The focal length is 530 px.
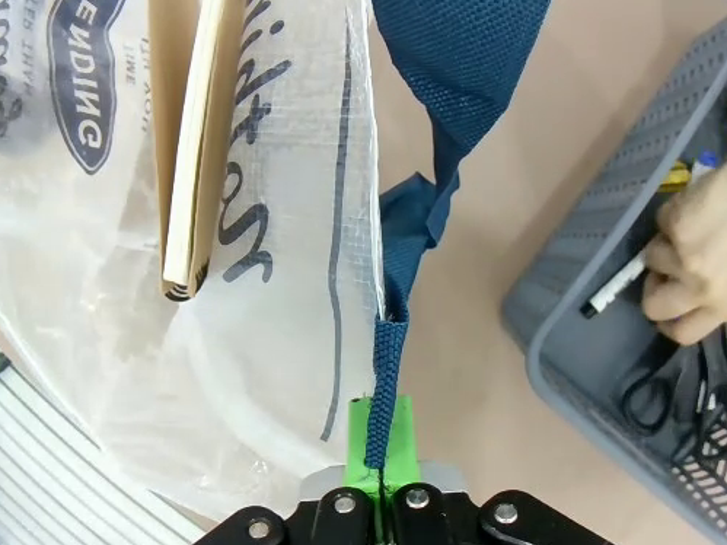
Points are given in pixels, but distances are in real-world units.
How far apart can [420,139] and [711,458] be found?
0.310m

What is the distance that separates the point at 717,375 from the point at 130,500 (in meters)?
0.574

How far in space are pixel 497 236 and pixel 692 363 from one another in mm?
167

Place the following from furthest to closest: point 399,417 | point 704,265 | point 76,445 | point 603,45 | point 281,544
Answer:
point 76,445
point 603,45
point 704,265
point 399,417
point 281,544

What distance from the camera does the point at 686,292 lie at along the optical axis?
260 mm

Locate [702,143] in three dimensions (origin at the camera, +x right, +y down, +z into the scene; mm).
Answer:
(241, -96, 319)

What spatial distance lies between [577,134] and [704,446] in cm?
24.1

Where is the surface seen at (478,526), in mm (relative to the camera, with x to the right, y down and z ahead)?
(22, 48, 92)

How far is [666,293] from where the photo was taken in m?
0.276

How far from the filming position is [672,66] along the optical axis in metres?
0.327

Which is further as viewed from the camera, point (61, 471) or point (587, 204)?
point (61, 471)

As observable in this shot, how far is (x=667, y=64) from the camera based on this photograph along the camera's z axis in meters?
0.327

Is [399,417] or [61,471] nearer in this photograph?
[399,417]

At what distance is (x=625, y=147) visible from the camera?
12.20 inches

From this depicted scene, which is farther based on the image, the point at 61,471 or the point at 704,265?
the point at 61,471

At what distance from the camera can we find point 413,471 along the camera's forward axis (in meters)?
0.115

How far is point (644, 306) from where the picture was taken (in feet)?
0.982

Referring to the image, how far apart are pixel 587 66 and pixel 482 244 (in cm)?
15.2

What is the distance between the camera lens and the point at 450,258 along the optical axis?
0.353 m

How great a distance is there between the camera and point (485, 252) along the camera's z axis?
349 mm

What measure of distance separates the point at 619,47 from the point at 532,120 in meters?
0.094

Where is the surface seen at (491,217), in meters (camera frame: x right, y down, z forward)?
(0.086, -0.037, 0.348)

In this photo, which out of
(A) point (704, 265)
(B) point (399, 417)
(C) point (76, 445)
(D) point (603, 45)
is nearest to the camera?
(B) point (399, 417)
